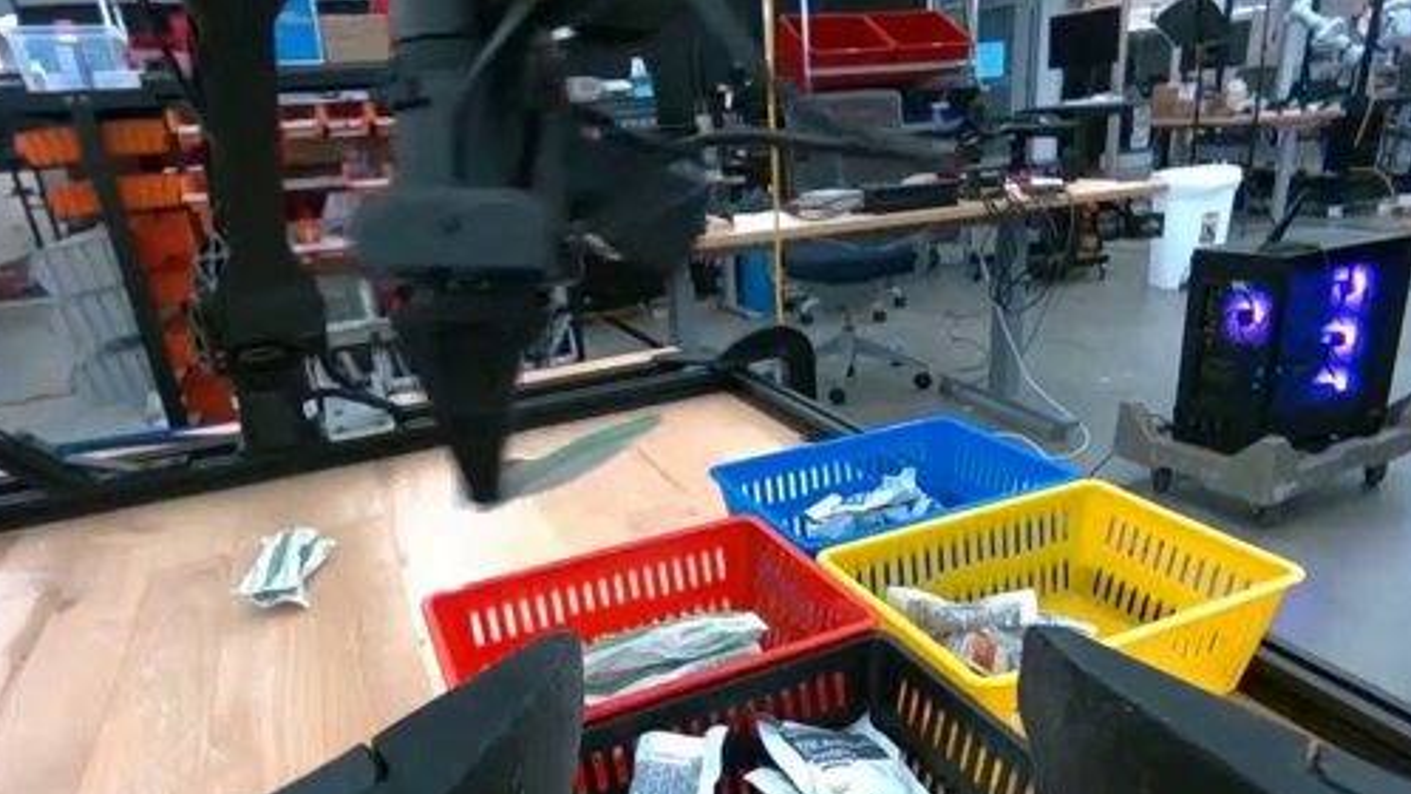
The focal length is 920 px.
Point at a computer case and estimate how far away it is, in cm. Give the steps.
Pixel: (1293, 321)
Edge pixels: (1294, 245), (1294, 446)
Apparent span = 446 - 245 = 201 px
Physical span ≈ 50.1 cm
Distance = focal length * physical span / apparent span = 920 * 50.1 / 201 = 229.3 cm
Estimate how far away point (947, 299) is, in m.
4.494
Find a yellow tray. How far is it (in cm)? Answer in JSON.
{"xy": [1174, 588], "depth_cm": 38.8}
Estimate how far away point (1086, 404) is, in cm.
296.3
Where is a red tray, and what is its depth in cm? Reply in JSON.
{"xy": [715, 568], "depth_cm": 42.2}
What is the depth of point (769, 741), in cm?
30.3
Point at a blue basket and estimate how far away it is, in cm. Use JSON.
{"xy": [973, 463], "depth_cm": 50.3}
